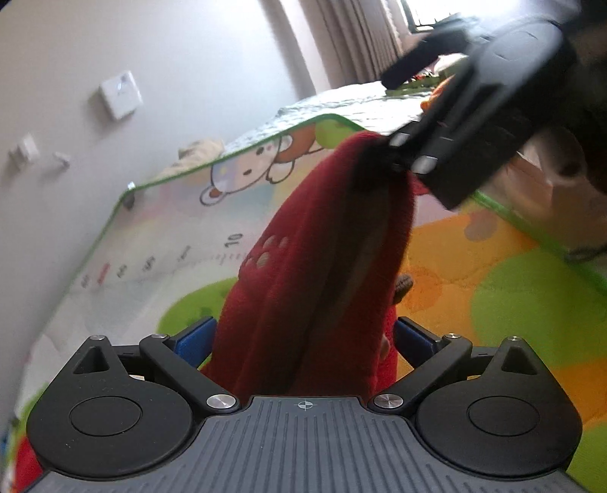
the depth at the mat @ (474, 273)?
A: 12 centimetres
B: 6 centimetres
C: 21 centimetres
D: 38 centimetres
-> C: 21 centimetres
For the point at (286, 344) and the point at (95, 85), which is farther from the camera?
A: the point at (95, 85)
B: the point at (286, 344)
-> A: the point at (95, 85)
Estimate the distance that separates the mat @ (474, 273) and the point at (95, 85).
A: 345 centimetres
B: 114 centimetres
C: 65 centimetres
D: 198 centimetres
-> B: 114 centimetres
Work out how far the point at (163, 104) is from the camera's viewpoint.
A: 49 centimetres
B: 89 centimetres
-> B: 89 centimetres
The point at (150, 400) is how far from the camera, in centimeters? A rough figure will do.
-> 6 centimetres.
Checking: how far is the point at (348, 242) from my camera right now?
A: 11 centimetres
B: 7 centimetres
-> A: 11 centimetres
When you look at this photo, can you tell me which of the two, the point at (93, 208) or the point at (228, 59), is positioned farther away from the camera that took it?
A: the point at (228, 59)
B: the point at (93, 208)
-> A: the point at (228, 59)
